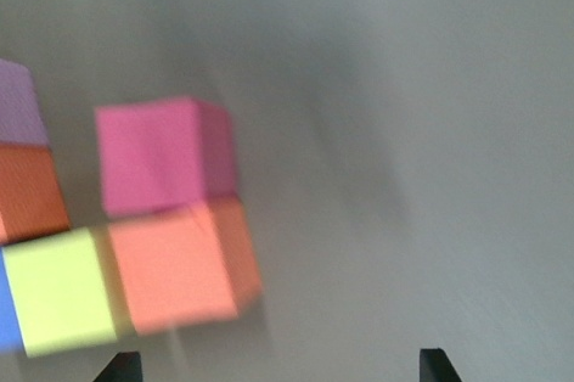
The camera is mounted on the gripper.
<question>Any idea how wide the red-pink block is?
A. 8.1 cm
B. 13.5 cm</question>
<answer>A. 8.1 cm</answer>
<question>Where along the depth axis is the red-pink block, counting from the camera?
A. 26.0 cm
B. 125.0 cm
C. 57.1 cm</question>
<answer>A. 26.0 cm</answer>
